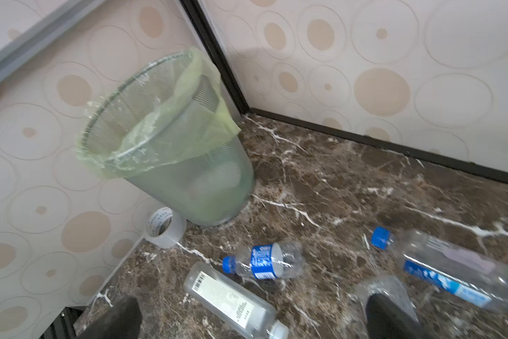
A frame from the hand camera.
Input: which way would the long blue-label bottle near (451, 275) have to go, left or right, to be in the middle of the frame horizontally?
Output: Left
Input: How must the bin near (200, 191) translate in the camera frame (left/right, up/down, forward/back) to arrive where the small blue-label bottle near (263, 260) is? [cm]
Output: 12.2 cm right, 11.0 cm down, 5.6 cm back
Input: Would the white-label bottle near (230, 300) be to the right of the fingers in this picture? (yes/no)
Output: No
